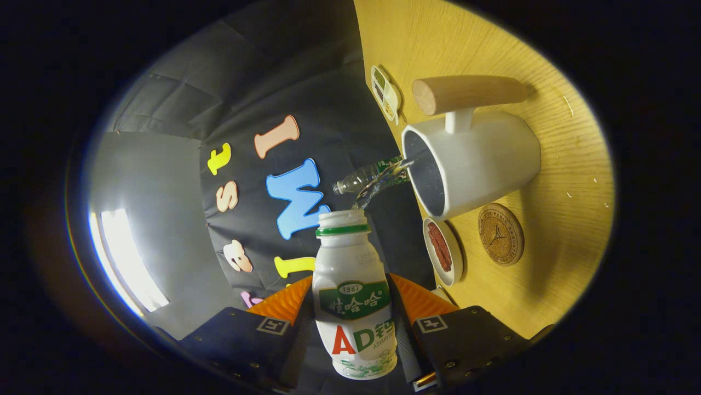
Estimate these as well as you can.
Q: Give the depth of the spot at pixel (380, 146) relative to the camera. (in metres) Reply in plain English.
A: From where the picture was taken, the spot at pixel (380, 146) is about 0.700 m away.
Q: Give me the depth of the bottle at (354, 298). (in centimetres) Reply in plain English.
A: Looking through the camera, the bottle at (354, 298) is about 9.3 cm away.
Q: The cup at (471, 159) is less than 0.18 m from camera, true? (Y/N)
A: Y
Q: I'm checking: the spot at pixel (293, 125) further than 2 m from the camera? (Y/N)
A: N
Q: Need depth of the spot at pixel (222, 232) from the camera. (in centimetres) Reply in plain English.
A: The camera is separated from the spot at pixel (222, 232) by 86.4 cm.
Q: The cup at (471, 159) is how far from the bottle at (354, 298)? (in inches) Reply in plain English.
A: The straight-line distance between the bottle at (354, 298) and the cup at (471, 159) is 4.5 in.
